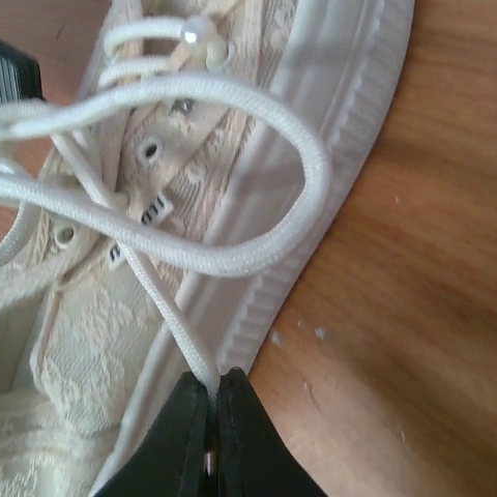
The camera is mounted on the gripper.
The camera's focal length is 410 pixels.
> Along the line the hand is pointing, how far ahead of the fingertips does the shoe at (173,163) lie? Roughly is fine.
around 3 centimetres
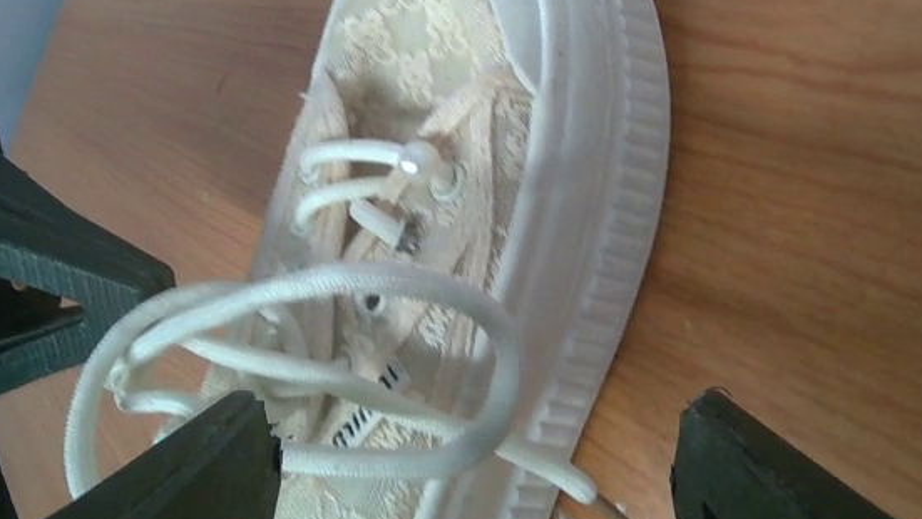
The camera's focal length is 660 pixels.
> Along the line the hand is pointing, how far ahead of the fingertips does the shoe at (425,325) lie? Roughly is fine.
around 4 centimetres
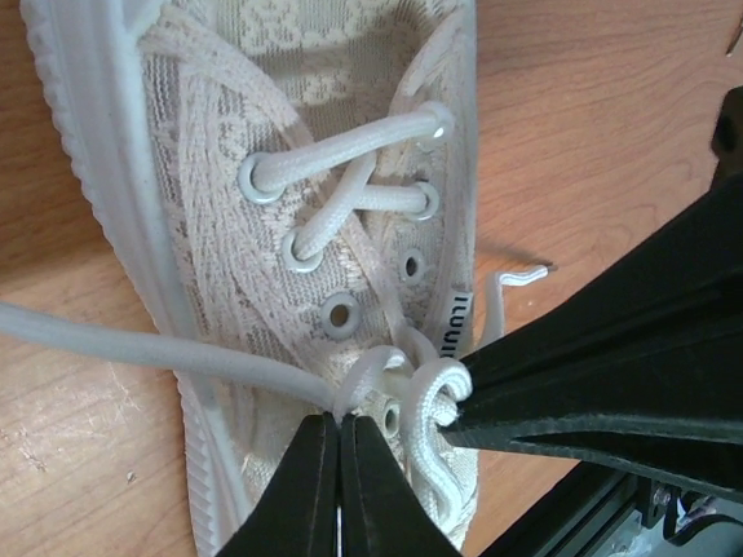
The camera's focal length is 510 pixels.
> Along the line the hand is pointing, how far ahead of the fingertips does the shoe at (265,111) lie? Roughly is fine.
around 2 centimetres
